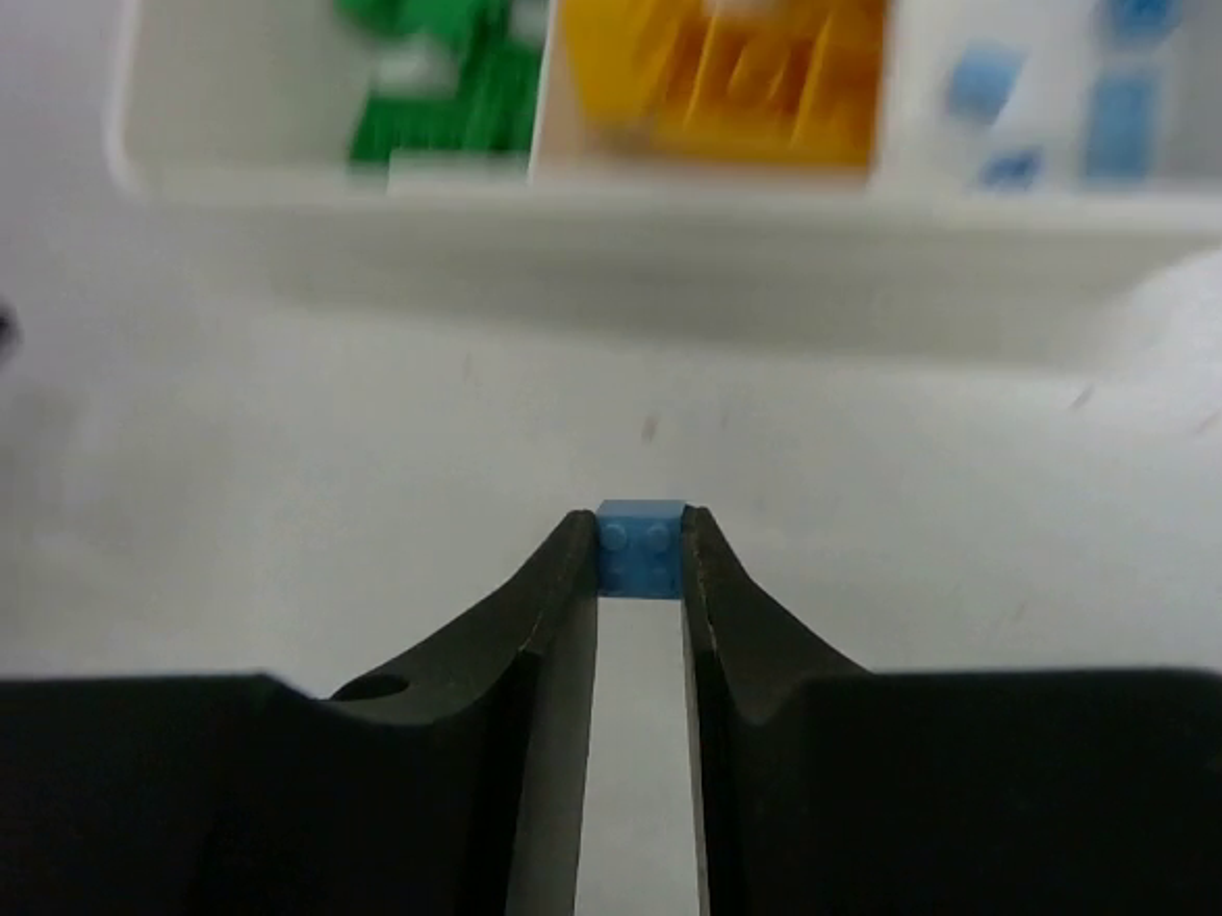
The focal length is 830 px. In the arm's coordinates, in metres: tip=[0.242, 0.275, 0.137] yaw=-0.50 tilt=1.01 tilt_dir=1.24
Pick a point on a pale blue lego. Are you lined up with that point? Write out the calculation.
Pale blue lego: pixel (635, 529)
Going straight down, the gripper lands at: (641, 528)
Gap right in the picture ≈ 0.000 m
Gap up in the picture ≈ 0.000 m
Picture right, in the arm's axes = (cos(yaw), sin(yaw)) = (cos(-0.50), sin(-0.50)) = (0.878, -0.479)
Picture up, in the arm's axes = (-sin(yaw), cos(yaw)) = (0.479, 0.878)
Move = gap right × picture right + gap up × picture up = 0.000 × (0.878, -0.479) + 0.000 × (0.479, 0.878) = (0.000, 0.000) m
Goal = tip + move = (0.242, 0.275) + (0.000, 0.000) = (0.242, 0.275) m
Length of the move = √(0.000² + 0.000²) = 0.000 m
Lined up (within 0.02 m)? 0.000 < 0.02, so yes
